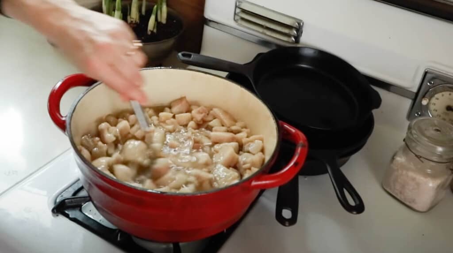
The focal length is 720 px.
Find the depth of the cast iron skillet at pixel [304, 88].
About 4.3 ft
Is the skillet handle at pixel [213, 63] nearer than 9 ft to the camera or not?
Yes
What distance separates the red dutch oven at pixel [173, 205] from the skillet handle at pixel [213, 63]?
About 1.1 ft
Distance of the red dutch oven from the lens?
About 3.2 ft
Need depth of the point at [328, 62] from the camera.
About 4.3 ft
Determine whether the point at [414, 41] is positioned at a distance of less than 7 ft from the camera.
Yes
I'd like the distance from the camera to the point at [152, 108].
About 4.0 ft
